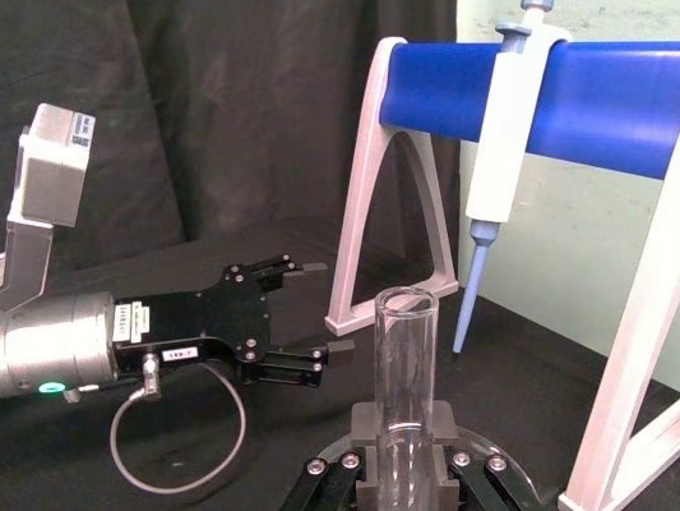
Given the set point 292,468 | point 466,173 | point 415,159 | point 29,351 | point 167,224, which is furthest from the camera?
point 466,173

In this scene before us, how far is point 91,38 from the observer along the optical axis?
1.922ft

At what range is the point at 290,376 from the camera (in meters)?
0.332

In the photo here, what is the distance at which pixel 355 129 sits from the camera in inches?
31.44

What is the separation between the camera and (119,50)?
605 mm

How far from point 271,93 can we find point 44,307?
51.3 centimetres

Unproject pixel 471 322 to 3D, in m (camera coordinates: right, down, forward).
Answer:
(0.135, 0.069, 0.511)

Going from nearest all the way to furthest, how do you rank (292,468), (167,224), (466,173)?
(292,468) < (167,224) < (466,173)

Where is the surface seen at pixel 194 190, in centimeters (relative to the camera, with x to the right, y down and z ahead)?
(-20.9, -9.3, 73.6)

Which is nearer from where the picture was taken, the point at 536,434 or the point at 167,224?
the point at 536,434

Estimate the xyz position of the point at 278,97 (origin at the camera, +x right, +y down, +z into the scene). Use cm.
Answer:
(-8.9, -23.0, 74.1)

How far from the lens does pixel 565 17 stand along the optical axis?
671 mm

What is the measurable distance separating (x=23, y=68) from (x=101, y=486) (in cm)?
46.2

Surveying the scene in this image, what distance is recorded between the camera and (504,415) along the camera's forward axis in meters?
0.396

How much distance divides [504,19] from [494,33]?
27mm

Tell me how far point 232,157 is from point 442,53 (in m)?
0.433

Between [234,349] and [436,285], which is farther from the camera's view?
[436,285]

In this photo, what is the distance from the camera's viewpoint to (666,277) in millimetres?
246

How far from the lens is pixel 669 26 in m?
0.574

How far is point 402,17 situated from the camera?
77.0 cm

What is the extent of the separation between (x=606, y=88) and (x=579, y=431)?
0.832ft

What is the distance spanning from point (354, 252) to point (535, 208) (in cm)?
44.0
